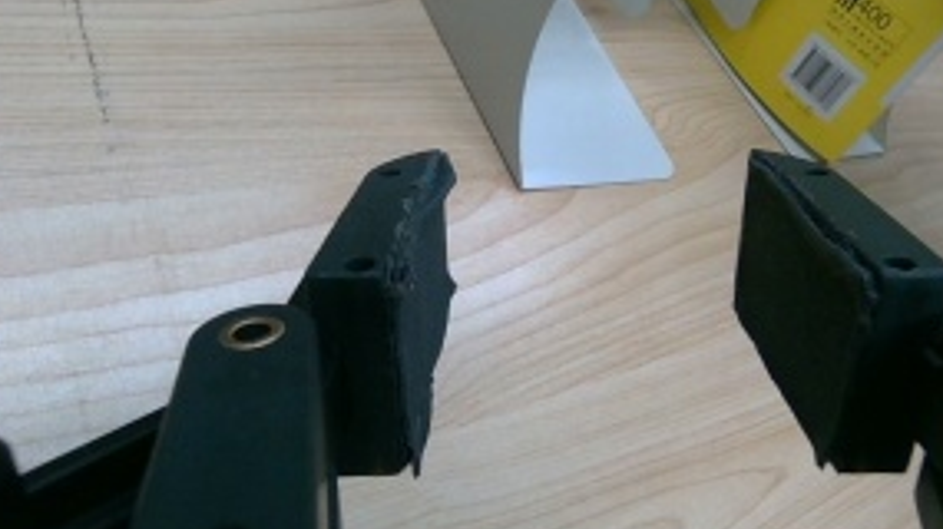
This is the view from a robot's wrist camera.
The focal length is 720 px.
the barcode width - 31 millimetres.
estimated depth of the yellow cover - 332 millimetres.
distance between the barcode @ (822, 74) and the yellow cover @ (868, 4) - 38 millimetres.
